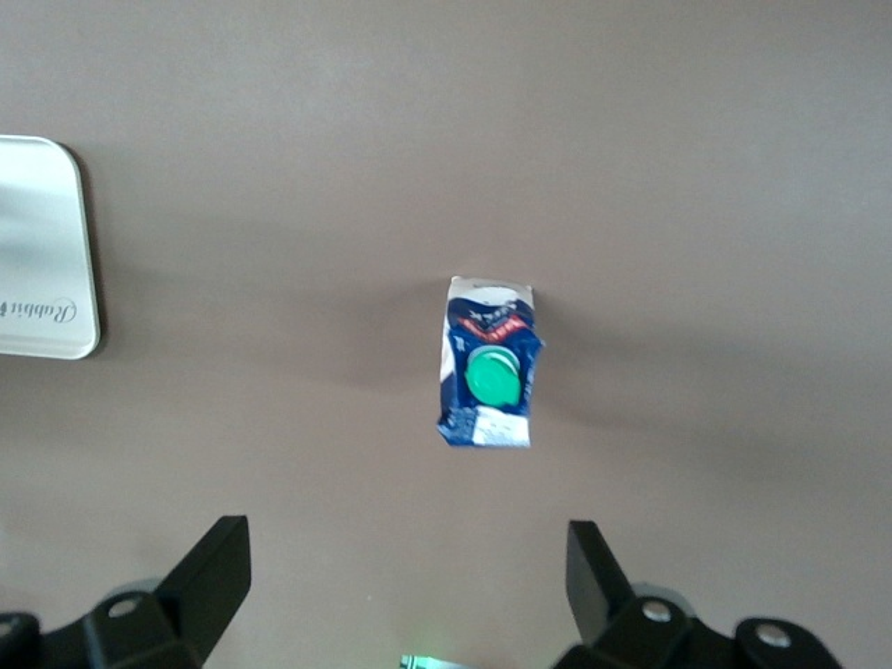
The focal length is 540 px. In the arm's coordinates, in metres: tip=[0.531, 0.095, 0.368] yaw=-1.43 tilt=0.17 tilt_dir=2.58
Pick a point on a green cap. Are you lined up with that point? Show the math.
Green cap: pixel (494, 368)
Where the gripper would land: (459, 364)
Error right in the picture ~ 0.020 m
Error up in the picture ~ 0.001 m
Picture right, in the arm's axes = (cos(yaw), sin(yaw)) = (cos(-1.43), sin(-1.43)) = (0.140, -0.990)
Picture up, in the arm's axes = (-sin(yaw), cos(yaw)) = (0.990, 0.140)
Move = error right * picture right + error up * picture up = 0.020 * (0.140, -0.990) + 0.001 * (0.990, 0.140) = (0.004, -0.020) m
Goal = tip + move = (0.531, 0.095) + (0.004, -0.020) = (0.535, 0.075) m
Length of the move = sqrt(0.004**2 + (-0.020)**2) = 0.02040 m
Lined up (within 0.02 m)? 0.02040 >= 0.02, so no
